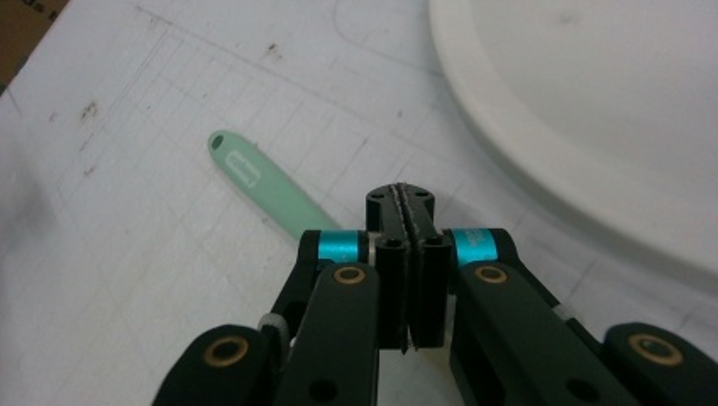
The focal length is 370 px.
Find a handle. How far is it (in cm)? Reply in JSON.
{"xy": [263, 180], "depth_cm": 13.6}
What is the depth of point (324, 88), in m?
0.149
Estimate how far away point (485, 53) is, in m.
0.106
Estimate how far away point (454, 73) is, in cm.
10.8
